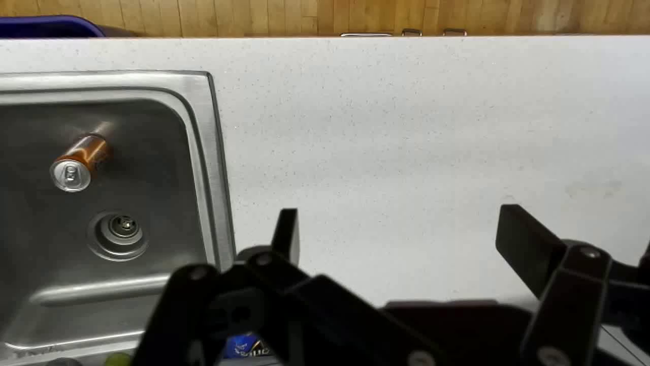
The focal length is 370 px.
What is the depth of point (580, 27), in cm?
157.1
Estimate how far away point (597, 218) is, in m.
0.779
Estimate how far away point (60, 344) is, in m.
0.663
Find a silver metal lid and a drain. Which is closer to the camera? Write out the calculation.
Silver metal lid: at (68, 172), depth ≈ 56.3 cm
Drain: at (118, 243), depth ≈ 75.9 cm
Depths: 56.3 < 75.9
Closer to the camera: silver metal lid
